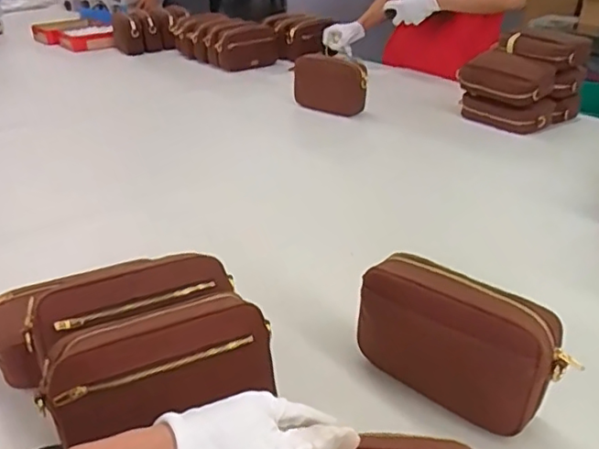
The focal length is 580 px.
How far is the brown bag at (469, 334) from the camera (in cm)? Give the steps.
Opposite edges: (365, 271), (560, 379)
Real size ≈ 22.5 cm
Size in pixels = √((560 - 365)² + (379 - 271)²) = 223 px
Distance from the camera = focal length × real size / size in pixels = 580 × 22.5 / 223 = 58.5 cm
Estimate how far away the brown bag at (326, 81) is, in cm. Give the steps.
Opposite edges: (293, 84), (367, 84)
Real size ≈ 18.4 cm
Size in pixels = 367 - 293 = 74 px
Distance from the camera = focal length × real size / size in pixels = 580 × 18.4 / 74 = 144.2 cm
